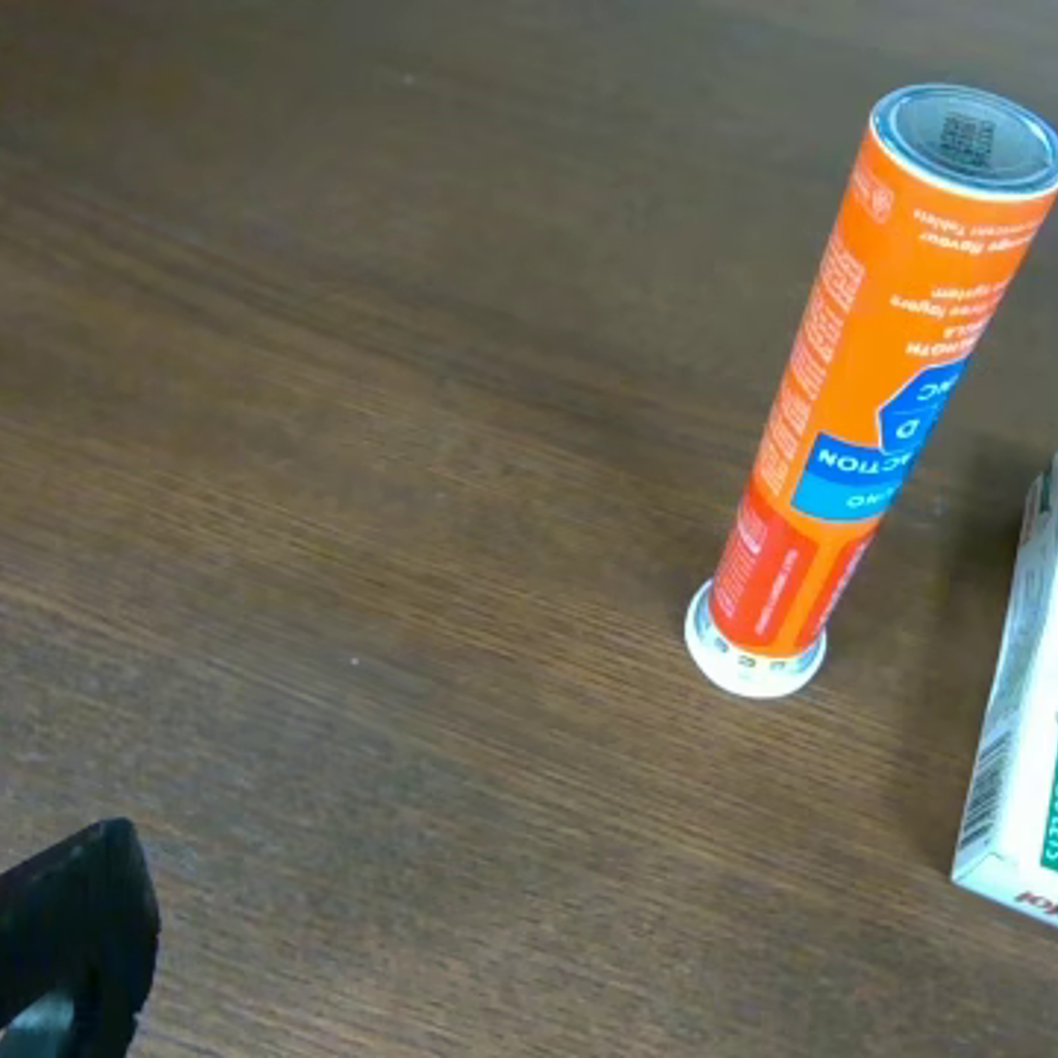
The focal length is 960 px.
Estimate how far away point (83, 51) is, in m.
0.364
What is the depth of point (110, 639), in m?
0.223
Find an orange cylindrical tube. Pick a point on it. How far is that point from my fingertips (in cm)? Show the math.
Where the fingertips would meet: pixel (613, 869), depth ≈ 9.5 cm
Orange cylindrical tube: pixel (962, 163), depth ≈ 12.9 cm
Ahead = object depth − fingertip depth = 12.9 − 9.5 = 3.4 cm
Right of the fingertips ≈ 4.7 cm
Down from the fingertips ≈ -8.4 cm
Straight-line distance = √(ahead² + right² + down²) = √(3.4² + 4.7² + (-8.4)²) = 10.2 cm
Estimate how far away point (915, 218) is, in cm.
12.8
